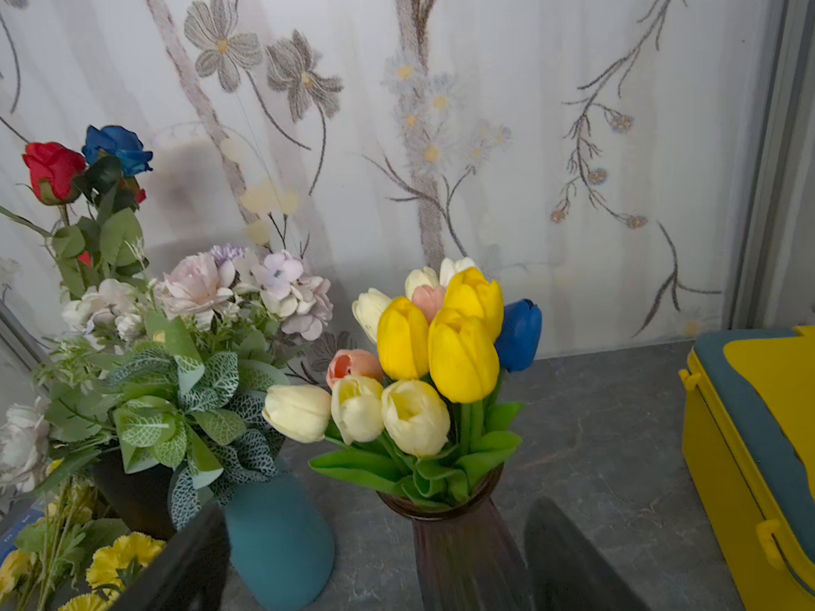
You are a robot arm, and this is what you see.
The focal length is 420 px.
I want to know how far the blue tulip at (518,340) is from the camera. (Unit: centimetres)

roughly 26 centimetres

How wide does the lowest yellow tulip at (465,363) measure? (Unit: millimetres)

roughly 35 millimetres

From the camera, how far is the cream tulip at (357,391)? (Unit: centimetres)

roughly 23 centimetres

